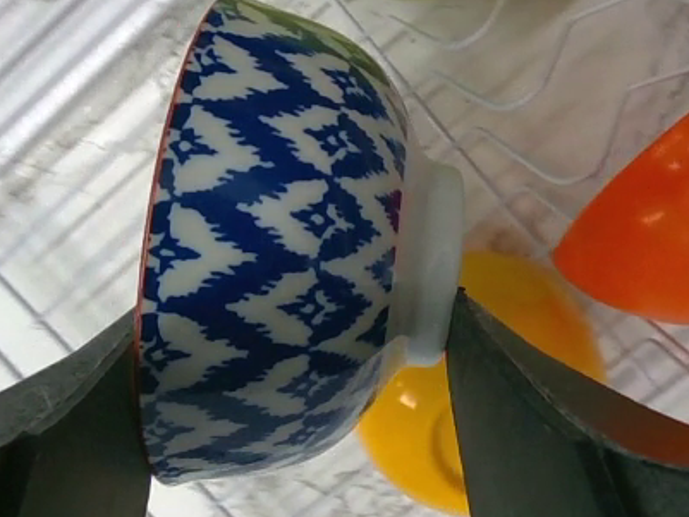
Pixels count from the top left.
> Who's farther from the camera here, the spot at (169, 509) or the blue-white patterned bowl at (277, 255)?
the spot at (169, 509)
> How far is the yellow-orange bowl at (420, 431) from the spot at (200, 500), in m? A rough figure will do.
0.14m
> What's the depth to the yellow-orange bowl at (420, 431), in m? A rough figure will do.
0.25m
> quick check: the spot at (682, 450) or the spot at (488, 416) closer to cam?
the spot at (682, 450)
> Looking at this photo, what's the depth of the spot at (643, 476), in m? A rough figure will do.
0.06m
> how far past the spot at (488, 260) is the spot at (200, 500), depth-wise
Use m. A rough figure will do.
0.06m
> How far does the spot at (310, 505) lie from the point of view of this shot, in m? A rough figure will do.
0.34m
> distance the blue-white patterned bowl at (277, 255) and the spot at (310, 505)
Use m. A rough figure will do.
0.26m
